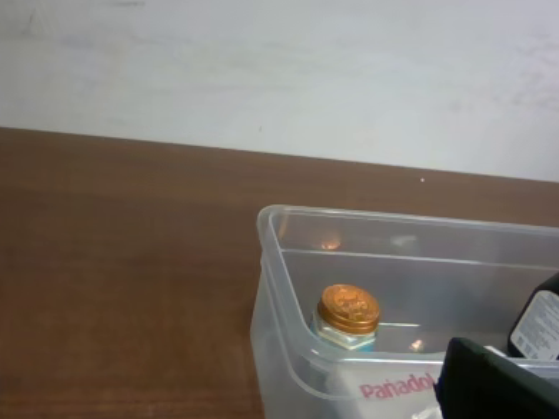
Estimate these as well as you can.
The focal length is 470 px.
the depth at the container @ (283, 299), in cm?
About 24 centimeters.

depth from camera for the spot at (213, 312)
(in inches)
About 14 inches.

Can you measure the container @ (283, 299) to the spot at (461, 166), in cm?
About 56 centimeters.

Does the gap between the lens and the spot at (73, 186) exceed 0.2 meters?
Yes.

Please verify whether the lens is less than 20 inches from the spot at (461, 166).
No.

